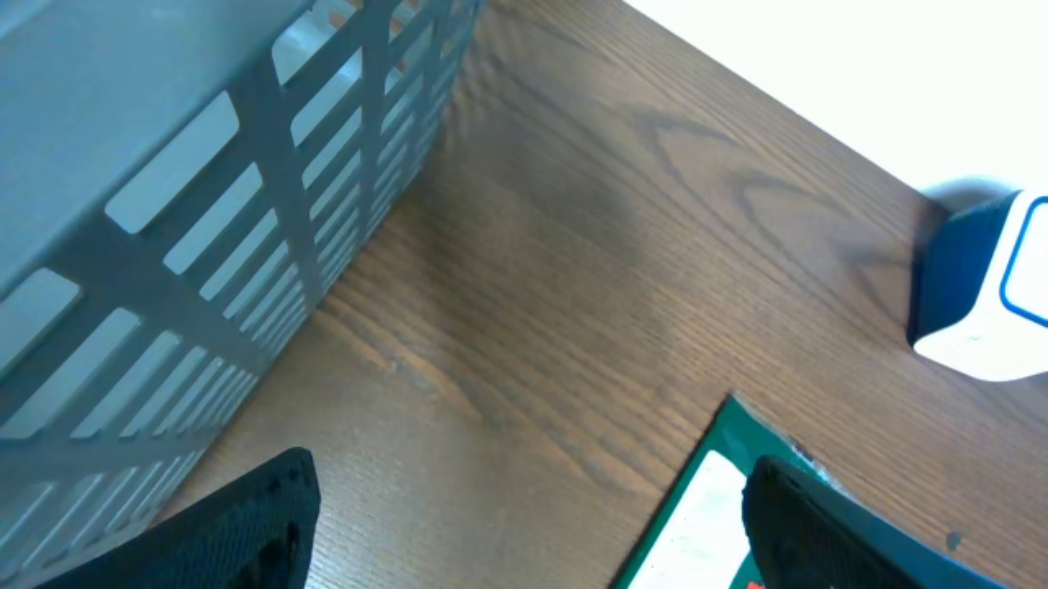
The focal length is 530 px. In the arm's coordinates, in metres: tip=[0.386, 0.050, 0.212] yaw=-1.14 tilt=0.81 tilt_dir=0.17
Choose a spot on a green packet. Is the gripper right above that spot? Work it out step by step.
Green packet: at (690, 553)
Going straight down, the gripper lands at: (418, 472)
Error right in the picture ≈ 0.165 m
Error up in the picture ≈ -0.046 m
Picture right, in the arm's axes = (cos(yaw), sin(yaw)) = (cos(-1.14), sin(-1.14)) = (0.418, -0.909)
Picture up, in the arm's axes = (-sin(yaw), cos(yaw)) = (0.909, 0.418)
Move = error right · picture right + error up · picture up = 0.165 · (0.418, -0.909) + (-0.046) · (0.909, 0.418) = (0.027, -0.169) m
New position = tip + move = (0.386, 0.050) + (0.027, -0.169) = (0.413, -0.119) m
Distance to move = √(0.027² + (-0.169)²) = 0.171 m
Lined up (within 0.02 m)? 0.171 ≥ 0.02, so no
